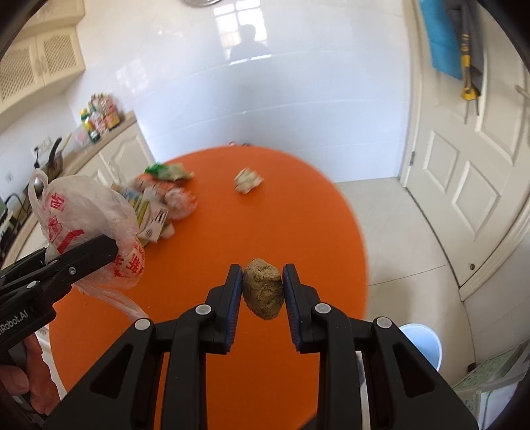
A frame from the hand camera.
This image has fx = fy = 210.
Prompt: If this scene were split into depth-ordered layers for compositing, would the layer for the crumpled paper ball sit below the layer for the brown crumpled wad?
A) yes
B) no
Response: A

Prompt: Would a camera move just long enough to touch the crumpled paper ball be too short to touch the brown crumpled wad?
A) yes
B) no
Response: B

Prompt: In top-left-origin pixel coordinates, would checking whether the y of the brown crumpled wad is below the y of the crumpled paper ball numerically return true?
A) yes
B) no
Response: B

